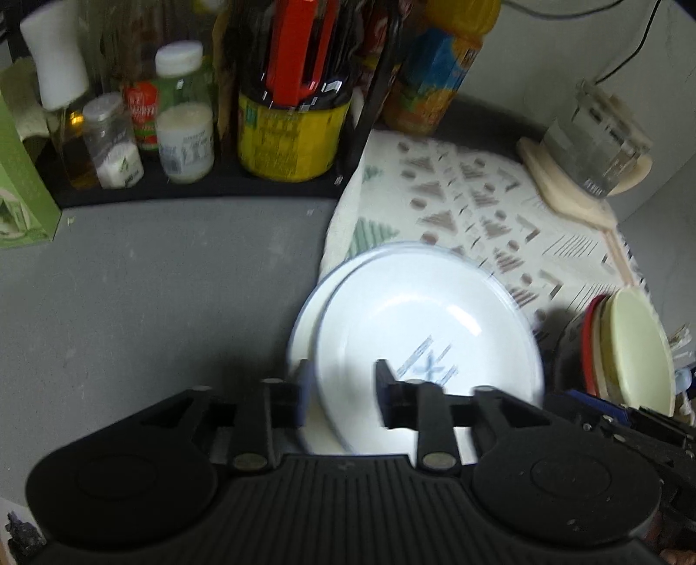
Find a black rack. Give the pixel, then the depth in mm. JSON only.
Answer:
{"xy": [196, 187], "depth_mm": 268}

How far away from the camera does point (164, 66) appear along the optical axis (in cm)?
17.0

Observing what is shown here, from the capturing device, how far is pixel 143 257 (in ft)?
0.791

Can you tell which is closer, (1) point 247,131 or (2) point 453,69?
(1) point 247,131

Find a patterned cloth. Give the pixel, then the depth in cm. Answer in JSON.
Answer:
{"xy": [479, 204], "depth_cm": 36.2}

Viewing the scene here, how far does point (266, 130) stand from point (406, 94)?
211 mm

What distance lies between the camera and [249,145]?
25.0 centimetres

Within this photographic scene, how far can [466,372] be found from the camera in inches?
8.22

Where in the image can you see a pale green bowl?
[635, 348]

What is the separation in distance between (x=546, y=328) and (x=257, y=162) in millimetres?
337

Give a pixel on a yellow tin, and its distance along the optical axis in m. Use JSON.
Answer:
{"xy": [287, 139], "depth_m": 0.236}

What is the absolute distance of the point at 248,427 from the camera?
7.3 cm

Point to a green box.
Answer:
(22, 196)

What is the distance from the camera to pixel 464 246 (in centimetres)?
32.2

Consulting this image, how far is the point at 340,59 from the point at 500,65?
13.25 inches

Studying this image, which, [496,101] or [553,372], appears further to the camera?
[496,101]

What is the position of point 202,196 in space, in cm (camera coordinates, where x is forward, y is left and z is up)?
(27.7, 13.5, 8.8)

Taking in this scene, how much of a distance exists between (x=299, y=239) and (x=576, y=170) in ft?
1.359

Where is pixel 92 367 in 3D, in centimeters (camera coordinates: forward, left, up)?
(19.1, 19.9, -6.1)

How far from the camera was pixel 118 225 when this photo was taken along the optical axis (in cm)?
24.7

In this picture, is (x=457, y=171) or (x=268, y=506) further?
(x=457, y=171)

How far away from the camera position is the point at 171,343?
0.717 ft
